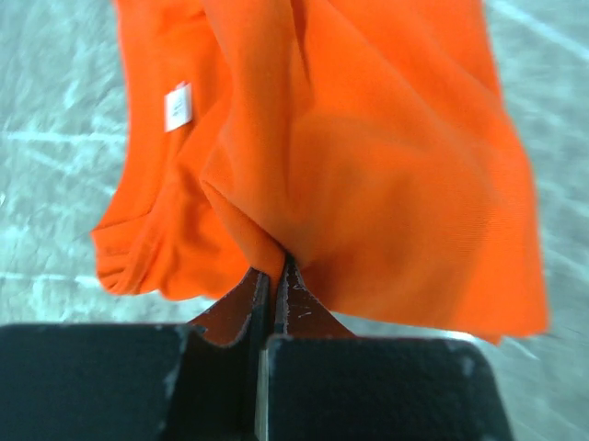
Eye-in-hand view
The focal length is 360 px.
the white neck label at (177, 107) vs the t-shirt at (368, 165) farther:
the white neck label
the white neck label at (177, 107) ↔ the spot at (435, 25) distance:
157 millimetres
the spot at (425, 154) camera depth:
163 millimetres
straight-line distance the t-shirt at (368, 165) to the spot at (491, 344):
130 millimetres
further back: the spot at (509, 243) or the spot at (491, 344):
the spot at (491, 344)
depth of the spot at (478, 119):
173 millimetres
